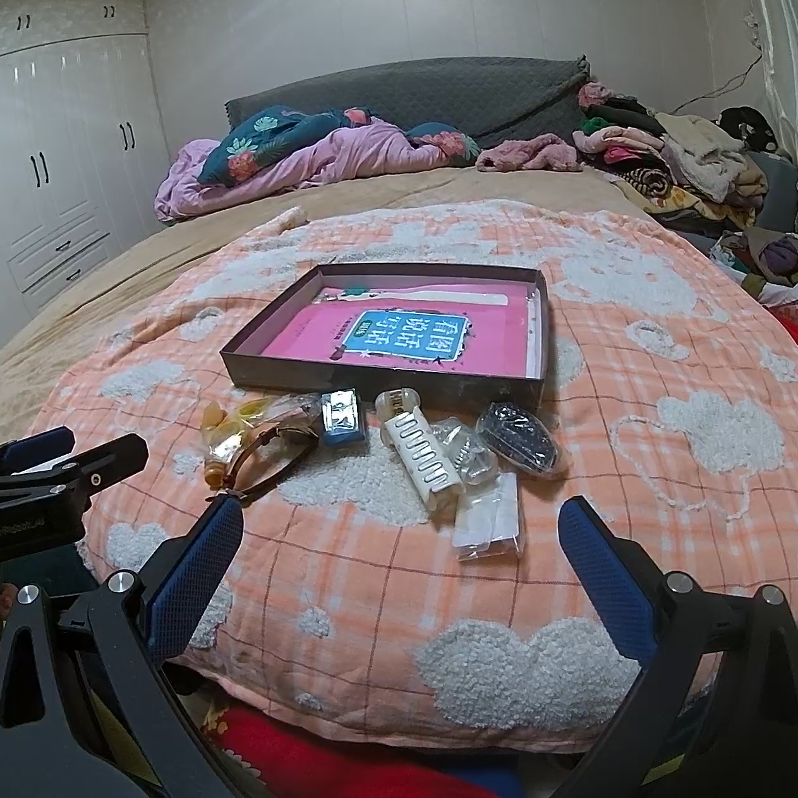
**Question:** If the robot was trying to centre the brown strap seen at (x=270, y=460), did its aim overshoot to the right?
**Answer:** Yes.

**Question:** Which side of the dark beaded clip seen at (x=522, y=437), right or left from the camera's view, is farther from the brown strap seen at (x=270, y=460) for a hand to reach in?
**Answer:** Right.

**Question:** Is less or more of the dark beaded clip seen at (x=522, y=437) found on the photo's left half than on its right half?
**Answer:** Less.

